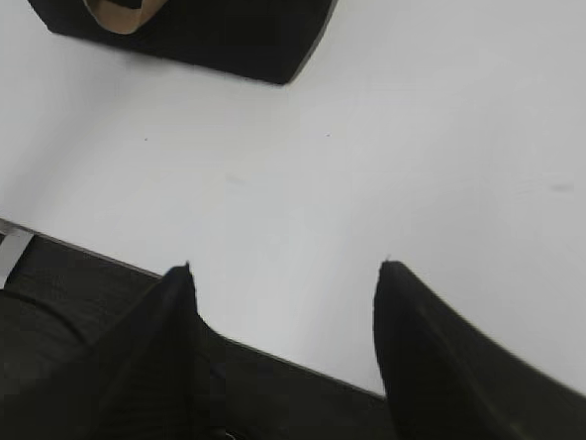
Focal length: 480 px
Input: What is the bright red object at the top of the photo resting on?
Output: The object at the top isn't bright red, it's black, and it is resting on the white surface.
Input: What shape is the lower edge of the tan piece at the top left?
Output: Its lower edge is curved and rounded.
Input: Give an estimate of the distance between the surface at x=68, y=79 and the spot at x=230, y=28. Report lengths in cm.
Output: 16.1
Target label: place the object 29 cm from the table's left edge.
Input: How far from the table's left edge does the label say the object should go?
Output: The label says it should go 29 cm from the left edge.
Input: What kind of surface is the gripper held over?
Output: It is over a smooth, white, flat surface that looks like a tabletop.
Input: Please verify whether the lens is less than 60 centimeters from the spot at x=230, y=28.
Output: yes
